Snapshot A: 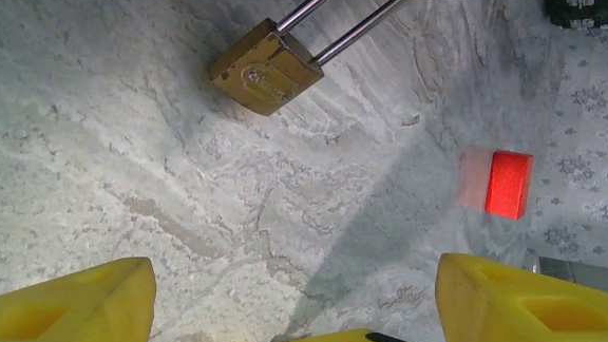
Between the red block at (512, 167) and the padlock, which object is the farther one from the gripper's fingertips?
The red block.
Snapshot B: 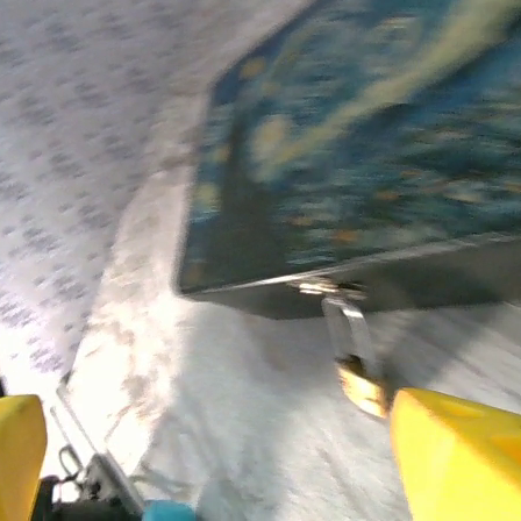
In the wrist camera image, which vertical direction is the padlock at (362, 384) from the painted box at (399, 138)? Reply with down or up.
Down.
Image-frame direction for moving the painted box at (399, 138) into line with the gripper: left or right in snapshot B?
Left.
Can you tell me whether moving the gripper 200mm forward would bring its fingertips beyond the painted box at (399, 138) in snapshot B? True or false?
True.
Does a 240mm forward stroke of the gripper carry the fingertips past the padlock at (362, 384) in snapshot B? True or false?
True.
